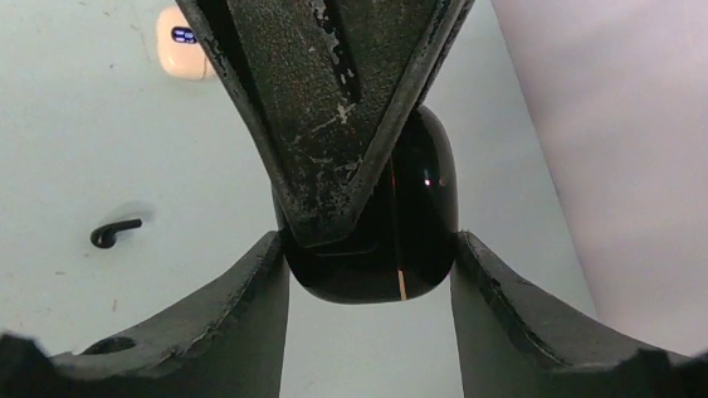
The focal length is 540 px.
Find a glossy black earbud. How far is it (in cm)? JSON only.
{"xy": [390, 261], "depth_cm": 13.0}
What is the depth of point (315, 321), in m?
0.41
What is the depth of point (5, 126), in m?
0.33
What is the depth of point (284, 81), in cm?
10.7
